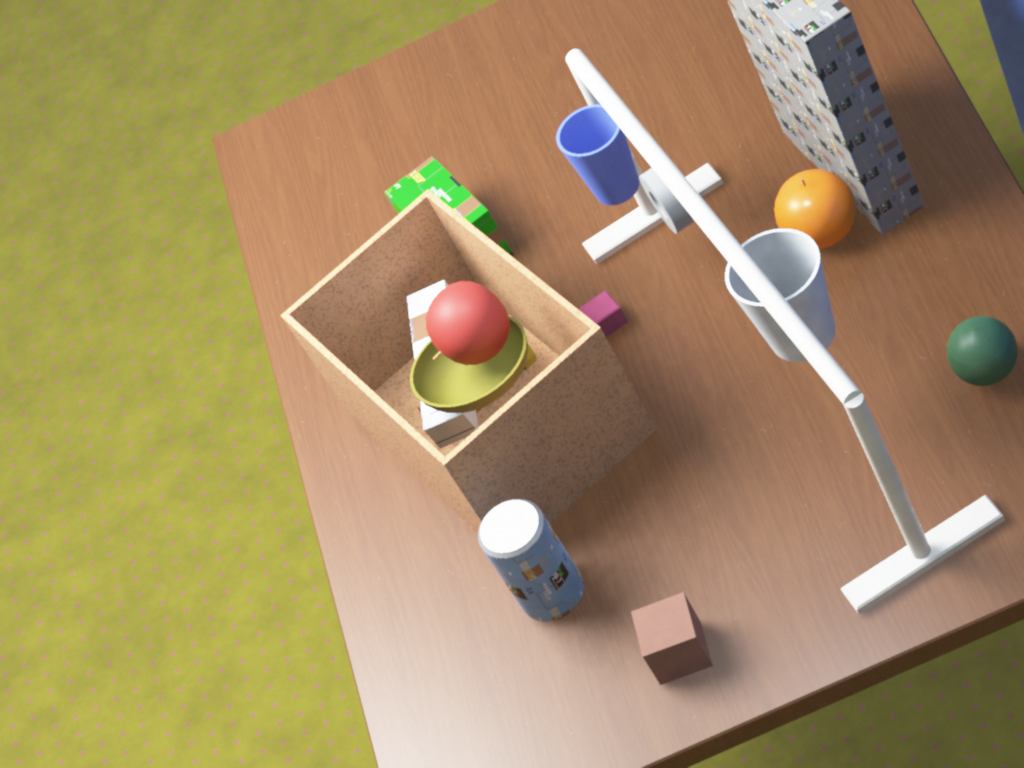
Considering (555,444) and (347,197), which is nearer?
(555,444)

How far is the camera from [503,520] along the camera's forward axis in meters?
2.489

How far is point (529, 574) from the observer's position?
8.162ft

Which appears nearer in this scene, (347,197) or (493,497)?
(493,497)

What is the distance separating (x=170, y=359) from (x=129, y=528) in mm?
296

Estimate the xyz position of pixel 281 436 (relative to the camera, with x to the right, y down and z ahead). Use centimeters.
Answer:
(-32.2, 7.3, 369.8)

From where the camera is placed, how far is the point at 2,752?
353.7 centimetres

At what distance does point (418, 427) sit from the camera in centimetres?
276.1

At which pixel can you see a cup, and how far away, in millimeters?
(599, 154), 2617 millimeters

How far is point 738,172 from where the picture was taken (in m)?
2.817

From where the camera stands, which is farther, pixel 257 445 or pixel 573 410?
pixel 257 445

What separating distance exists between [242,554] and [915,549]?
54.70 inches

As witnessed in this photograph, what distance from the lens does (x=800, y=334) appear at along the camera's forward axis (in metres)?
2.308

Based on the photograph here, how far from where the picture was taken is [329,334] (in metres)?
2.735

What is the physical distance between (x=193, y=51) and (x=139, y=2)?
19.3cm

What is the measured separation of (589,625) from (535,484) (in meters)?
0.151

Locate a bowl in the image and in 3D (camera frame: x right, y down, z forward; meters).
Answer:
[468,381], at (-0.043, -0.002, 2.630)

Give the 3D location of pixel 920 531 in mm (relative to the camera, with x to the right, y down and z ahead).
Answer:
(371, 134, 2402)

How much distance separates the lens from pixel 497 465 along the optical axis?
2.537 meters
